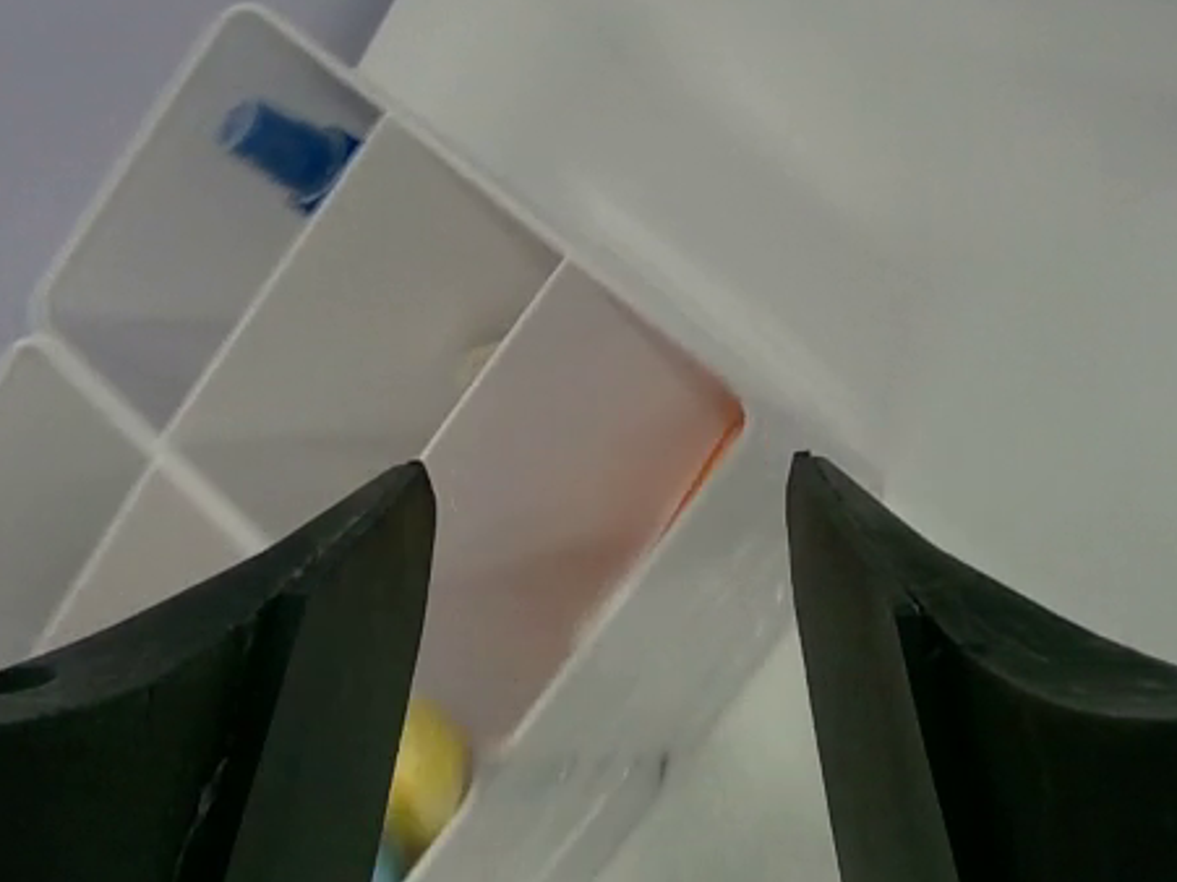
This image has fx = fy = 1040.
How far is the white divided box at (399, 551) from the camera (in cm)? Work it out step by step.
Physical size ≈ 20.0 cm
Edge pixels: (31, 314), (696, 743)
Size in pixels = √((696 - 31)² + (743 - 314)²) = 791 px
Distance = focal length × physical size / size in pixels = 1040 × 20.0 / 791 = 26.3 cm
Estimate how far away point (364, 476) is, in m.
0.284
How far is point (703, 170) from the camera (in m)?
0.325
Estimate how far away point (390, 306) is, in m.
0.260
